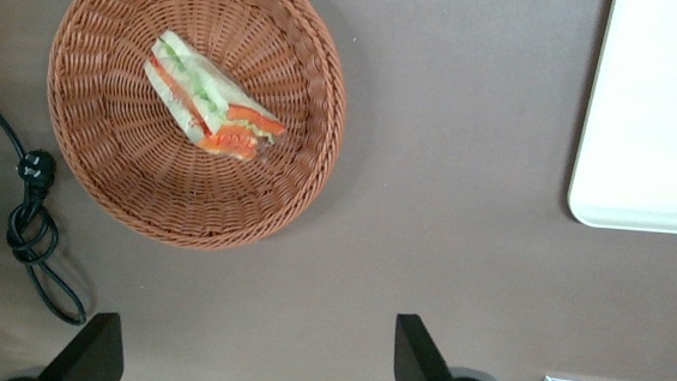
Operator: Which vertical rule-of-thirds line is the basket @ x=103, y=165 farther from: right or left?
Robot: right
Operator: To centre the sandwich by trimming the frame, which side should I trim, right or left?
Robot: right
